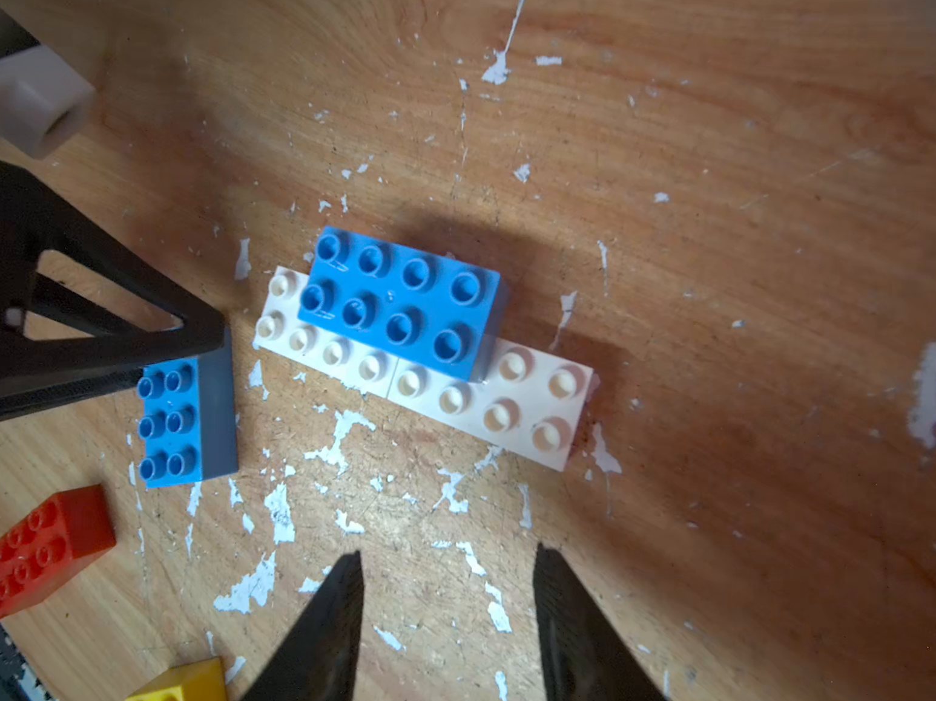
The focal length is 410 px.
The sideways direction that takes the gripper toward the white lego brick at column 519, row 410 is right.
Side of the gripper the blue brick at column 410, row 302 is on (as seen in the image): left
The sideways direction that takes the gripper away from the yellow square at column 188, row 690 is right.
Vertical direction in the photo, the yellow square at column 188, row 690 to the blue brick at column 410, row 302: up.
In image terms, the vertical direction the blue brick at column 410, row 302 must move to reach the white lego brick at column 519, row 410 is down.
